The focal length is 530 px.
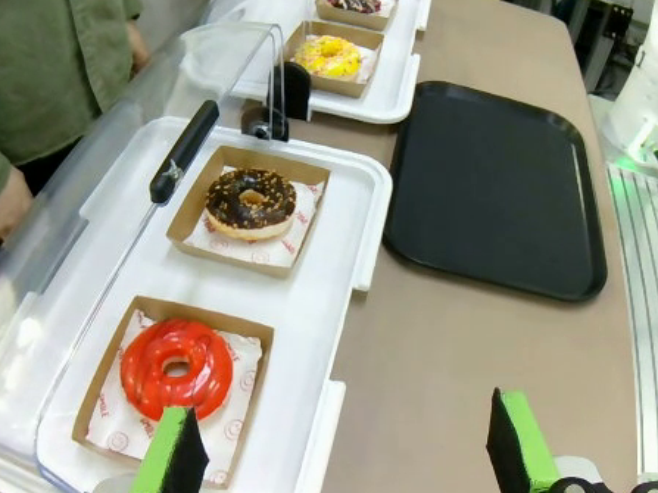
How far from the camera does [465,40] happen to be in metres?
0.865

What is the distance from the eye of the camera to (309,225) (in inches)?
21.27

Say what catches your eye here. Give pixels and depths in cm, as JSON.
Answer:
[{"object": "red donut", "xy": [177, 368], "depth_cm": 41.7}]

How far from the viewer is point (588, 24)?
193.4 cm

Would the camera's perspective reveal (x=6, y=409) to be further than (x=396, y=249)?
No

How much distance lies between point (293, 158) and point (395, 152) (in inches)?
5.17

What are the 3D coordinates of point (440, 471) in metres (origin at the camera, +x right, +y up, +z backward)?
(0.095, -0.187, -0.412)

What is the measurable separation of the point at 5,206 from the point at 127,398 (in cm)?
31.2

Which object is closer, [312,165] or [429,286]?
[429,286]

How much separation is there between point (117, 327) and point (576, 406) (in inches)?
16.90

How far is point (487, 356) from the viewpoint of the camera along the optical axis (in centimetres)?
48.4

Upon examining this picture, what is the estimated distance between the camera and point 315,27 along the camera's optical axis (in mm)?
819

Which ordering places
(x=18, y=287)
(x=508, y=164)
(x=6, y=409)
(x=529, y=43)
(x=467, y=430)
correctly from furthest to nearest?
(x=529, y=43) → (x=508, y=164) → (x=467, y=430) → (x=18, y=287) → (x=6, y=409)

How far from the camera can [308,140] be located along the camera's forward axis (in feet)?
2.127

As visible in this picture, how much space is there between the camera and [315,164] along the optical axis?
600 mm

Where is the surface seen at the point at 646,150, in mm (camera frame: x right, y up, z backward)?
(615, 184, -895)

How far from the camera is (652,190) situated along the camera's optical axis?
2.920 feet

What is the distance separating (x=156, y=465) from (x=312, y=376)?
1.139 feet
